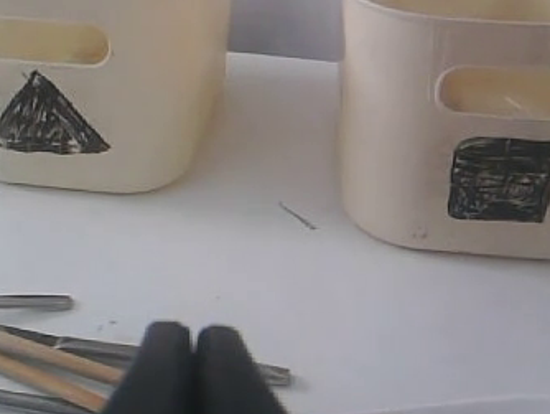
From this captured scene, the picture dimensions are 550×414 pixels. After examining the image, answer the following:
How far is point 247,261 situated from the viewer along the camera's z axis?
0.47m

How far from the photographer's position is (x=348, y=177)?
489mm

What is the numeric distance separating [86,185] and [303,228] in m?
0.14

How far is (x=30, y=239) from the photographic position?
476 mm

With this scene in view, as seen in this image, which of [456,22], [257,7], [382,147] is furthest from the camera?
[257,7]

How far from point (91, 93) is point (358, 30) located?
15.9 centimetres

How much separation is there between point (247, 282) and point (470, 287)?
0.12m

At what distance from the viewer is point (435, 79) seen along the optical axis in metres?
0.40

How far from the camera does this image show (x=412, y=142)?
429mm

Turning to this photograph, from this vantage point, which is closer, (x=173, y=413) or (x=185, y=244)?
(x=173, y=413)

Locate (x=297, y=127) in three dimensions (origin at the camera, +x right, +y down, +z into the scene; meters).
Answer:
(0.017, -0.060, 0.617)

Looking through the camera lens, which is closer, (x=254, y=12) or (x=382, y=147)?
(x=382, y=147)

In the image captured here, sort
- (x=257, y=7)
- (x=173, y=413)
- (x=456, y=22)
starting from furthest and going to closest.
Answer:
(x=257, y=7) > (x=456, y=22) > (x=173, y=413)

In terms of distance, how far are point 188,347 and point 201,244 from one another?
1.221ft

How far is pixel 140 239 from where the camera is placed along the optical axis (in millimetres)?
481

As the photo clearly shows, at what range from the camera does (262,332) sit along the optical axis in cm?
41.5

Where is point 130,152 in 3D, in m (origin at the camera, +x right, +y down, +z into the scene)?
(-0.090, -0.034, 0.499)

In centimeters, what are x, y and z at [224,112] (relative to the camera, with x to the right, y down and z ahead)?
(-3.9, -7.4, 63.6)

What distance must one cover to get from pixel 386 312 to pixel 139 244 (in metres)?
0.15

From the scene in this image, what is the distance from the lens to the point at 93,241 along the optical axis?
1.566 feet

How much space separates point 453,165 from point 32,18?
242mm

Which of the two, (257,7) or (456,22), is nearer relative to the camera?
(456,22)

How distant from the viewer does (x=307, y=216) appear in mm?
509
